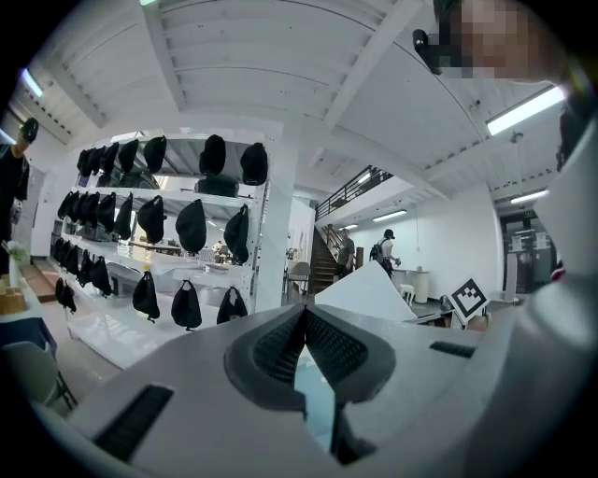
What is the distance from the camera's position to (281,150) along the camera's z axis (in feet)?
4.244

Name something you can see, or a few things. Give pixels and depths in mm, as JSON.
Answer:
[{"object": "sheet", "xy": [366, 294], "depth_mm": 335}]

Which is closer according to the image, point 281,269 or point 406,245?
point 281,269

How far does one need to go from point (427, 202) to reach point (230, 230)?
422.7 cm

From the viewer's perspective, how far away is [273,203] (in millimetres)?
1214

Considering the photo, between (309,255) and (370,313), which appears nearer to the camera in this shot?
(370,313)

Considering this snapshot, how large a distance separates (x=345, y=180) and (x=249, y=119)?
4.499 meters

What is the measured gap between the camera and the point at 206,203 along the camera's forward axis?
65.5 cm

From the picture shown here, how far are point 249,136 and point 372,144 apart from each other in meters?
2.314

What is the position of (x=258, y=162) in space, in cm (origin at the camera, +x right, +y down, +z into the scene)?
(-22.4, -38.6, 67.5)

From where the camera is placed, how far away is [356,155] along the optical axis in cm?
169.4

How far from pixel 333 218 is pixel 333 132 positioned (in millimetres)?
3742

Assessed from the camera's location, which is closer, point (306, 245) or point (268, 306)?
point (268, 306)

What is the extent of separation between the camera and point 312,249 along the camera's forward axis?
3461mm

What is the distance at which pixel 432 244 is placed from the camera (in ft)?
8.607

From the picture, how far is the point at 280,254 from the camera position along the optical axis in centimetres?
119.6

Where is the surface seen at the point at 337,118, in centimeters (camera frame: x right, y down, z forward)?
(40.4, -130.2, 125.6)

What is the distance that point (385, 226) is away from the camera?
4.028 m
